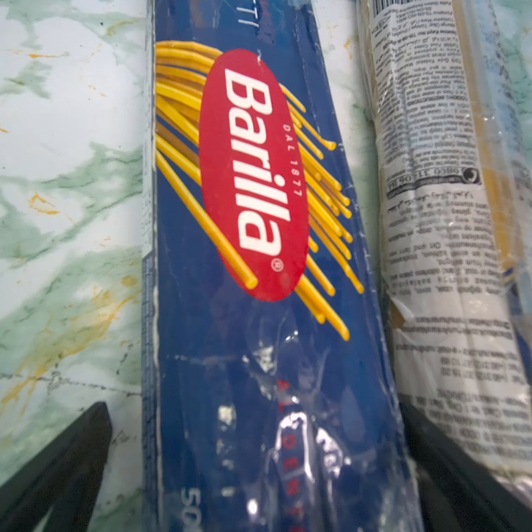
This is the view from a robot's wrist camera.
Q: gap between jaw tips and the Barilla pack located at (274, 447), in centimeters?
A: 3.1
